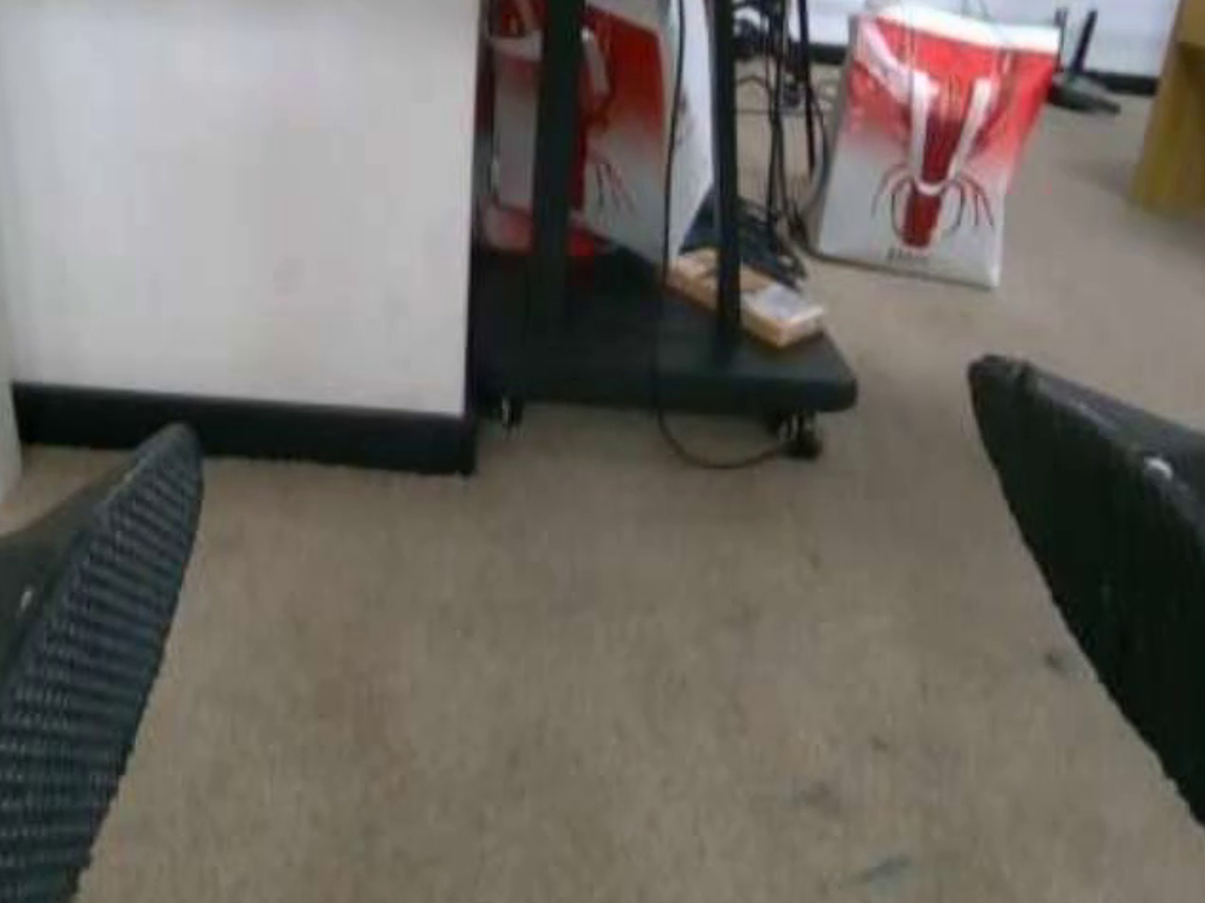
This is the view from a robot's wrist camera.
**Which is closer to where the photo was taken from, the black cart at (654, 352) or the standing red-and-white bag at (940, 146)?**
the black cart

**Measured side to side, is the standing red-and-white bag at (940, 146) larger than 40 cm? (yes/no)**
no

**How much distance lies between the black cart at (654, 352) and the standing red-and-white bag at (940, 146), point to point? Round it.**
approx. 0.66 m

